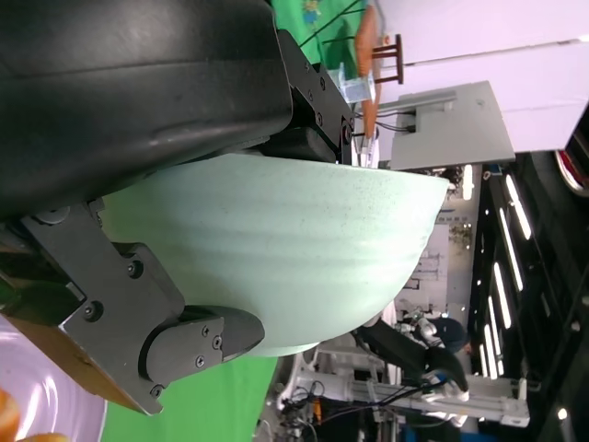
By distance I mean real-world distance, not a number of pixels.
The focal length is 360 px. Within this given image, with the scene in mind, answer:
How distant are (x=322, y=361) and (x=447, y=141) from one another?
8.090 ft

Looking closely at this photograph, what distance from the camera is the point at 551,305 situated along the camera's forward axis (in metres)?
4.477

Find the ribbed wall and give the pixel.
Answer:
[277, 250]

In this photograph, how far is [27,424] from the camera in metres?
0.269

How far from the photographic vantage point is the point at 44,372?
11.25 inches

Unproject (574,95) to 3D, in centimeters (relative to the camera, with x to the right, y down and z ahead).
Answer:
(124.2, -57.1, 160.1)

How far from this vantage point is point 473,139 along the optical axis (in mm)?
1081

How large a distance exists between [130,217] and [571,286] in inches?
197.39

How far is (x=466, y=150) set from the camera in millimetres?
1055

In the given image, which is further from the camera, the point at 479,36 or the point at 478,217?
the point at 478,217

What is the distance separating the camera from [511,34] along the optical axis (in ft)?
4.777

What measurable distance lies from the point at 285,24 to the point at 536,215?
16.119 feet

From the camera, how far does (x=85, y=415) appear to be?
30.2 centimetres

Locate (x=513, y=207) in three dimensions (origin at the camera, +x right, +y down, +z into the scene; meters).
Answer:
(2.776, -0.181, 4.643)

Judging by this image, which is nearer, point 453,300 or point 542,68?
point 542,68

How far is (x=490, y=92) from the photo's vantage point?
1255mm

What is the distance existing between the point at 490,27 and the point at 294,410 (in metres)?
2.422

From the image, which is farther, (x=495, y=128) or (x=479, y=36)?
(x=479, y=36)
